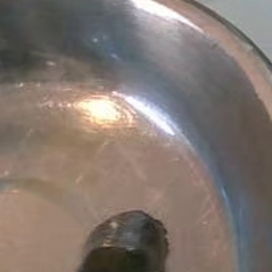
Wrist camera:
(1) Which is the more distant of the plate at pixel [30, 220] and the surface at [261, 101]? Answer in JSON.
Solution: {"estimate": "plate at pixel [30, 220]"}
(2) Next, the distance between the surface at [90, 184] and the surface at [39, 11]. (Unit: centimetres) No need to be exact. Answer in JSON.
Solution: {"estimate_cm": 5}
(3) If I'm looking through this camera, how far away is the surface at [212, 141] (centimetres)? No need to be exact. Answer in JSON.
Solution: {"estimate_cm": 13}
